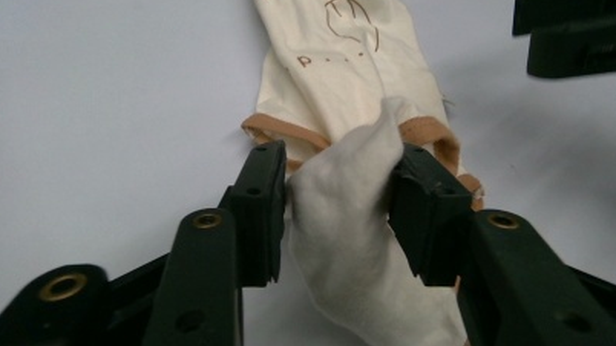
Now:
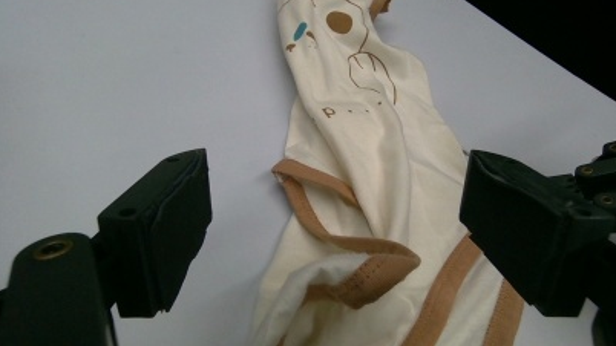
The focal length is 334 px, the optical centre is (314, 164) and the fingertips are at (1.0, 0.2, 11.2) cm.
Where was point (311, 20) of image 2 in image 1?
out of view
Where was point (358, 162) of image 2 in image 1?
[335, 111]
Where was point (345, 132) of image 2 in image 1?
[322, 81]
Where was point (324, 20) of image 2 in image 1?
out of view
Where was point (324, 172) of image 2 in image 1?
[297, 125]
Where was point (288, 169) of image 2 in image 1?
[260, 123]
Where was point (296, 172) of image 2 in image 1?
[268, 126]
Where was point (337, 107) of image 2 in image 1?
[314, 56]
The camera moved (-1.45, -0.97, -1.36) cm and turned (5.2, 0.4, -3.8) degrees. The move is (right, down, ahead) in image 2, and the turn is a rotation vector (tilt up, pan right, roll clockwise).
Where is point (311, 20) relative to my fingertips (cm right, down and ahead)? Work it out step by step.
In image 1: out of view, so can't triangulate
Estimated depth ≈ 26.2 cm
Right of the camera = (x − centre x) × depth / focal length = (311 − 314) × 26.2 / 334 = -0.2 cm
Down from the camera = (y − centre y) × depth / focal length = (20 − 164) × 26.2 / 334 = -11.3 cm
Offset = (right, down, depth) − fingertips = (-0.2, -11.3, 26.2) − (1.0, 0.2, 11.2) = (-1.2, -11.5, 15.0) cm
Is that point where the fingertips would close? no
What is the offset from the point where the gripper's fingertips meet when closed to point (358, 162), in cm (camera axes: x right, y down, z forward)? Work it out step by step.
In image 1: (335, 111)
Lens distortion: small
Corrected for the turn = (335, 111) rotated by (-5.2, -0.4, 3.8) degrees = (335, 143)
Shift in x = 335 − 358 = -23 px
Pixels from centre = 335 − 314 = 21 px
Depth = (focal length × move right − pixels from centre × move ahead) / shift = (334 × (-1.45) − 21 × (-1.36)) / (-23) = (-484.3 − (-28.56)) / (-23) = -455.74 / (-23) = 19.8 cm
Right of the camera = (x − centre x) × depth / focal length = (358 − 314) × 19.8 / 334 = 2.6 cm
Down from the camera = (y − centre y) × depth / focal length = (162 − 164) × 19.8 / 334 = -0.1 cm
Offset = (right, down, depth) − fingertips = (2.6, -0.1, 19.8) − (1.0, 0.2, 11.2) = (1.6, -0.3, 8.6) cm
Is that point where the fingertips would close? no
